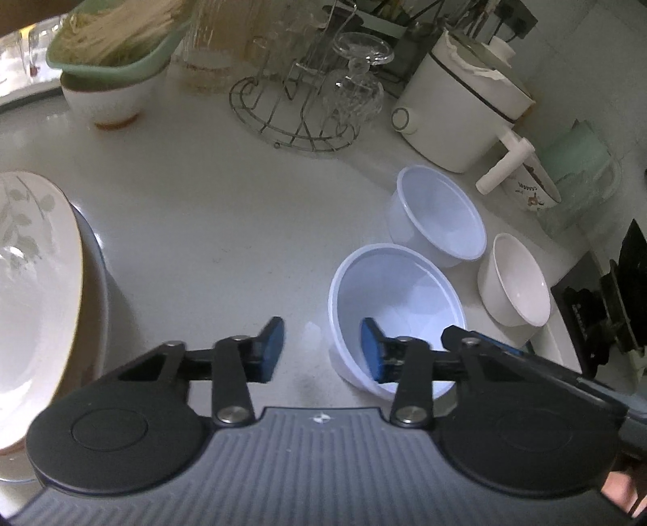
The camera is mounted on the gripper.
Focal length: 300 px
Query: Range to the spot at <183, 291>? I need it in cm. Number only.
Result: 19.3
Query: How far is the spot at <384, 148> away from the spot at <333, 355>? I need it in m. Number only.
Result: 0.291
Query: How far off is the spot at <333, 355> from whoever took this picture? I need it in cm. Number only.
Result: 20.9
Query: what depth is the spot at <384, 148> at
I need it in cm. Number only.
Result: 39.0
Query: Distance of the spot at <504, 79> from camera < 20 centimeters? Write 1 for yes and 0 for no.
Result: 0
